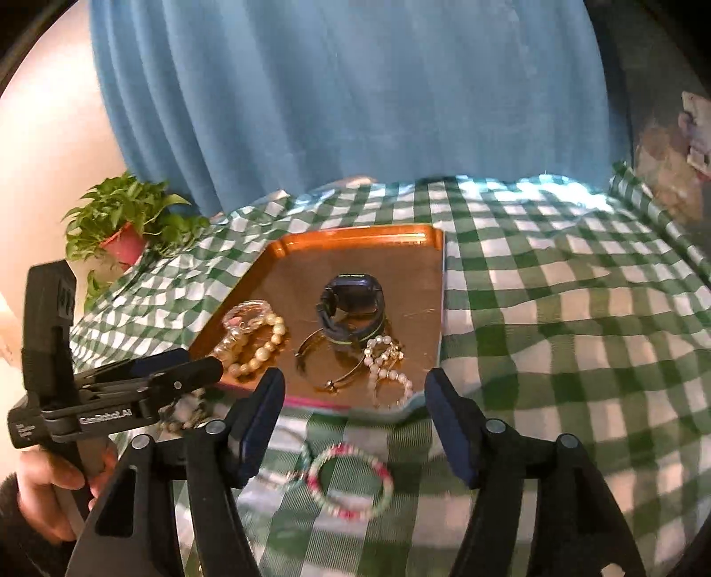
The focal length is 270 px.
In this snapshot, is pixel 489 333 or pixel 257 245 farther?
pixel 257 245

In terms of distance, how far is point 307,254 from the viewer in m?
0.383

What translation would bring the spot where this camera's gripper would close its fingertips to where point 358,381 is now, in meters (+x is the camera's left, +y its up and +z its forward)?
(-0.002, -0.023, 0.070)

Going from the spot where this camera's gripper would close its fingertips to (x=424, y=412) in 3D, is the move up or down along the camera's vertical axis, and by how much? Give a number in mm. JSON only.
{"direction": "down", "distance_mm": 34}

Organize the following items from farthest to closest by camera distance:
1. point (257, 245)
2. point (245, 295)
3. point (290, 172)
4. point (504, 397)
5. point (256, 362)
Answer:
point (290, 172)
point (257, 245)
point (245, 295)
point (256, 362)
point (504, 397)

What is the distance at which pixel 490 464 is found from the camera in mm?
58

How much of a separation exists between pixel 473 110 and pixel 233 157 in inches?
20.47

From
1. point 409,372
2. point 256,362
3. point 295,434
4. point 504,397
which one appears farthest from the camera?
point 256,362

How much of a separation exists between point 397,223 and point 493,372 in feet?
0.895

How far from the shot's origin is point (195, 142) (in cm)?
51.8

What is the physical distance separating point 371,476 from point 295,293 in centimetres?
22.2

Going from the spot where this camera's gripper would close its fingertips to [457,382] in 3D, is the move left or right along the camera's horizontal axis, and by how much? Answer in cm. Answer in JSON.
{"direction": "right", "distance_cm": 6.9}

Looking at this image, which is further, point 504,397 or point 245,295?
point 245,295

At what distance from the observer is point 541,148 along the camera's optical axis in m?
0.320

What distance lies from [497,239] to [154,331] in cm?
49.0

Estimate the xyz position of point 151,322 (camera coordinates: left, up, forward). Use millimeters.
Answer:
(331, -33, 356)

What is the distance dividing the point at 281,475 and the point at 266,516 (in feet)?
0.109

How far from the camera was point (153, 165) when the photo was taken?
1.827ft

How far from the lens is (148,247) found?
584 mm

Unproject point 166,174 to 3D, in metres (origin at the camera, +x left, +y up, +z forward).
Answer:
(0.534, 0.362, 0.582)

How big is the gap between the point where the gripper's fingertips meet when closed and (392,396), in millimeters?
63

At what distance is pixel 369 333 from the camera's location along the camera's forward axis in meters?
0.203

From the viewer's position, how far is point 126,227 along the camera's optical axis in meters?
0.498

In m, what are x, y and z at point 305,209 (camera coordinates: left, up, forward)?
(0.099, 0.190, 0.534)

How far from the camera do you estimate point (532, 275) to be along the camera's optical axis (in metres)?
0.232

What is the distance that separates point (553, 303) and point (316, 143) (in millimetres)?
512

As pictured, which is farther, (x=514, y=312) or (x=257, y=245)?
(x=257, y=245)
